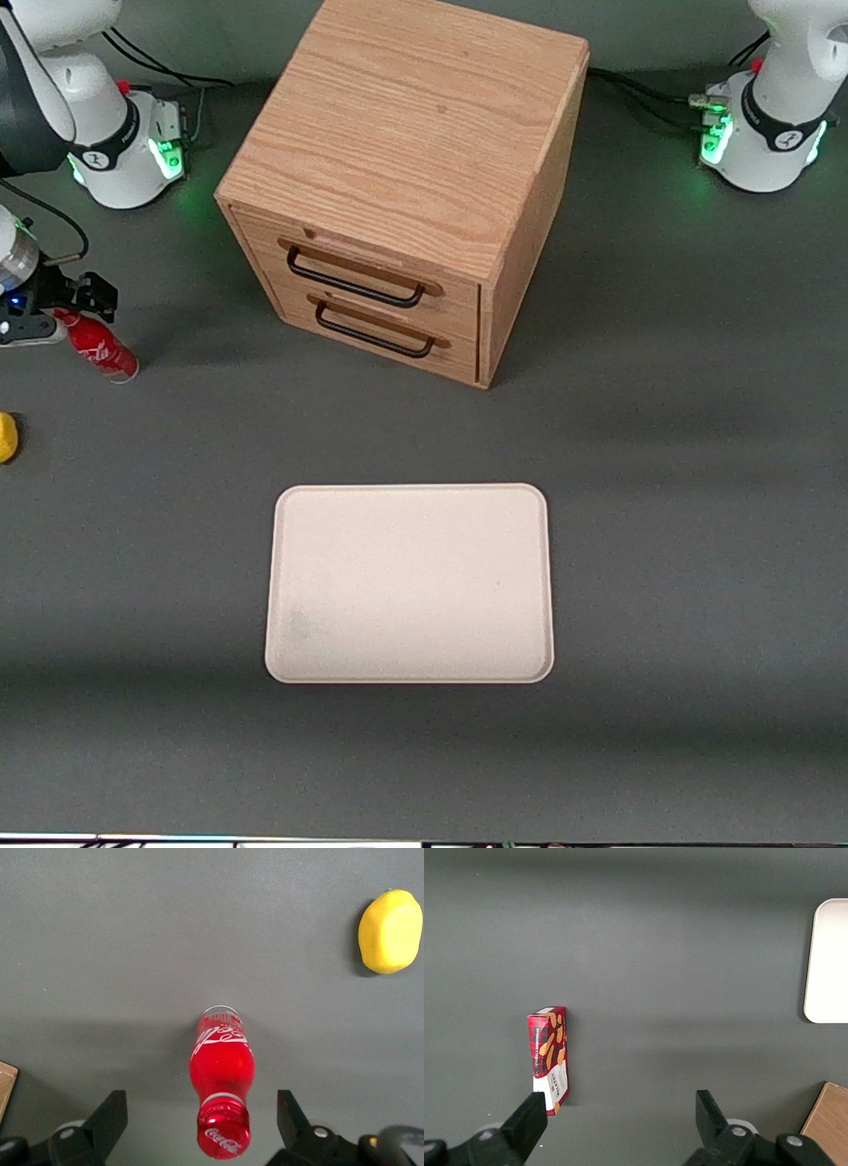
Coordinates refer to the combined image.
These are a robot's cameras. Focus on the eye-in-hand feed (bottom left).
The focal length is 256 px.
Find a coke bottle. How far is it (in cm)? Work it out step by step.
Position in the image: (222, 1080)
Edge pixels: (191, 1082), (252, 1082)
Apparent span = 252 - 191 = 61 px
Physical span ~ 4.4 cm
Depth = focal length * physical span / apparent span = 256 * 4.4 / 61 = 18.5 cm
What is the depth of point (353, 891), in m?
0.276
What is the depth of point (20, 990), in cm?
29.0
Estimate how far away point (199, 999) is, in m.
0.297
